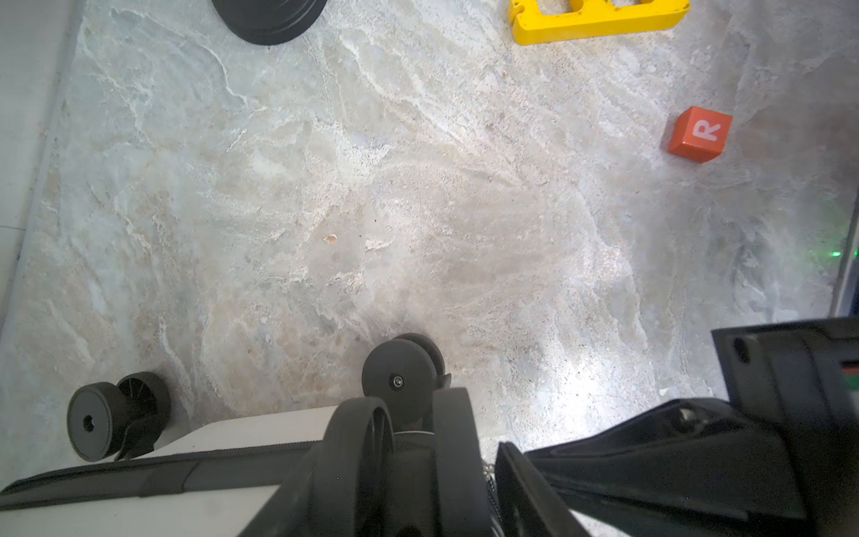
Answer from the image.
Question: Project the centers of the orange block at <702, 127> and the black wheel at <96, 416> onto the image's horizontal axis. Which end of the resulting interval, right or left, comes from the black wheel?
Answer: left

Question: To push the black wheel away from the orange block at <702, 127>, which side of the black wheel does my hand go on, left or right, from the camera's view?
Answer: right

Question: Reading the image line by line, starting at the top like a page of text, which of the black wheel or the orange block at <702, 127> comes earlier?
Answer: the orange block

